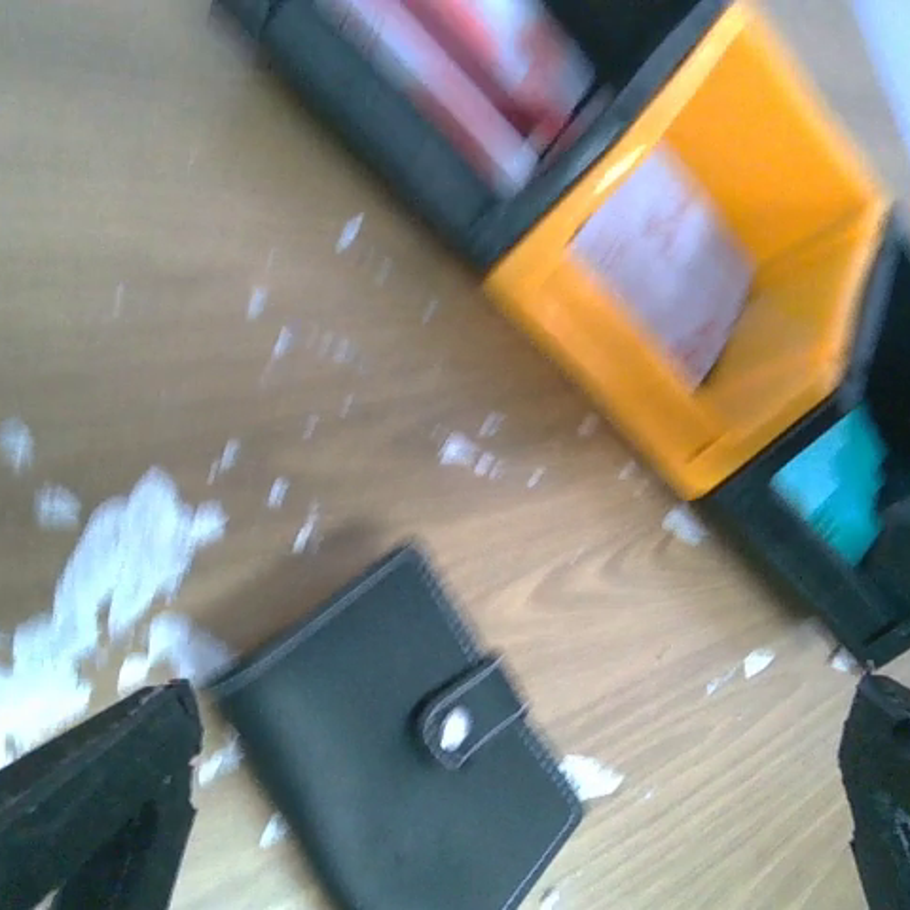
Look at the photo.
Compared with the jaws, the teal card at x=833, y=484 is off to the right.
